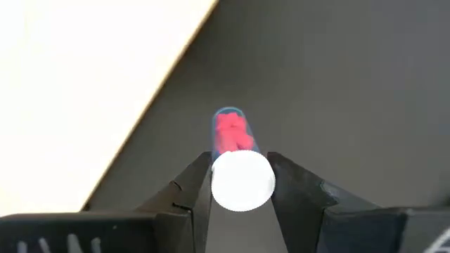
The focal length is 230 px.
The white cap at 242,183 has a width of 1.0 inches.
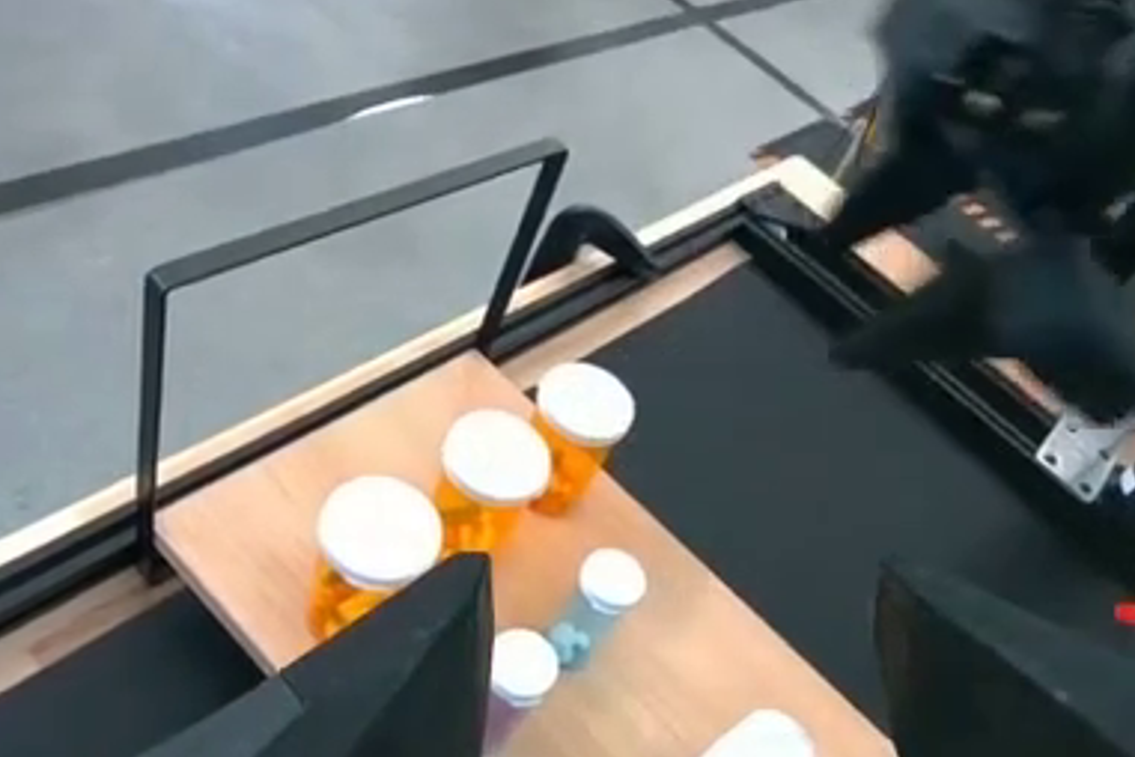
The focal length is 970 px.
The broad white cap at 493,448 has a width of 1.8 inches.
